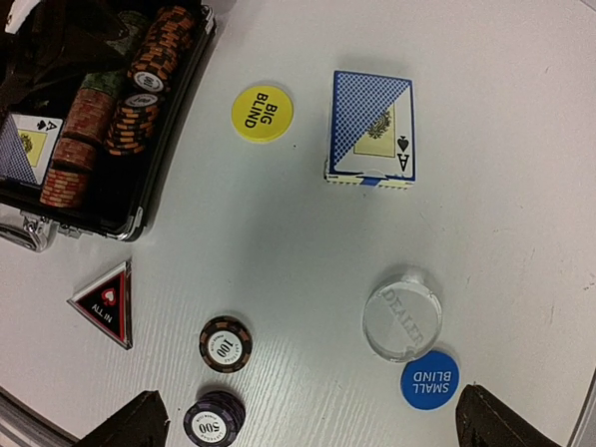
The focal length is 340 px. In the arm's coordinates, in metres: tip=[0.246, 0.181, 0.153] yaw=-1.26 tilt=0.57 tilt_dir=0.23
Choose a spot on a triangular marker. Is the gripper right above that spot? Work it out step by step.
Triangular marker: at (103, 301)
Where the gripper would land: (300, 332)
Gap right in the image ≈ -0.159 m
Gap up in the image ≈ 0.022 m
Image right, in the arm's axes = (cos(yaw), sin(yaw)) = (cos(-1.26), sin(-1.26)) = (0.306, -0.952)
Image up, in the arm's axes = (-sin(yaw), cos(yaw)) = (0.952, 0.306)
Move = gap right × image right + gap up × image up = -0.159 × (0.306, -0.952) + 0.022 × (0.952, 0.306) = (-0.028, 0.158) m
Target = tip + move = (0.246, 0.181) + (-0.028, 0.158) = (0.218, 0.339) m
Length of the move = √((-0.028)² + 0.158²) = 0.160 m
Lined up (within 0.02 m)? 0.160 ≥ 0.02, so no
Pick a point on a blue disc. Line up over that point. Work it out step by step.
Blue disc: at (429, 378)
Where the gripper would land: (300, 332)
Gap right in the image ≈ 0.101 m
Gap up in the image ≈ -0.043 m
Image right, in the arm's axes = (cos(yaw), sin(yaw)) = (cos(-1.26), sin(-1.26)) = (0.306, -0.952)
Image up, in the arm's axes = (-sin(yaw), cos(yaw)) = (0.952, 0.306)
Move = gap right × image right + gap up × image up = 0.101 × (0.306, -0.952) + (-0.043) × (0.952, 0.306) = (-0.010, -0.109) m
Target = tip + move = (0.246, 0.181) + (-0.010, -0.109) = (0.236, 0.072) m
Length of the move = √((-0.010)² + (-0.109)²) = 0.109 m
Lined up before moving (within 0.02 m)? 0.109 ≥ 0.02, so no
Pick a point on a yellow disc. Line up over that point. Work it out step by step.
Yellow disc: at (263, 110)
Where the gripper would land: (300, 332)
Gap right in the image ≈ -0.028 m
Gap up in the image ≈ 0.175 m
Image right, in the arm's axes = (cos(yaw), sin(yaw)) = (cos(-1.26), sin(-1.26)) = (0.306, -0.952)
Image up, in the arm's axes = (-sin(yaw), cos(yaw)) = (0.952, 0.306)
Move = gap right × image right + gap up × image up = -0.028 × (0.306, -0.952) + 0.175 × (0.952, 0.306) = (0.158, 0.080) m
Target = tip + move = (0.246, 0.181) + (0.158, 0.080) = (0.404, 0.261) m
Length of the move = √(0.158² + 0.080²) = 0.177 m
Lined up before moving (within 0.02 m)? 0.177 ≥ 0.02, so no
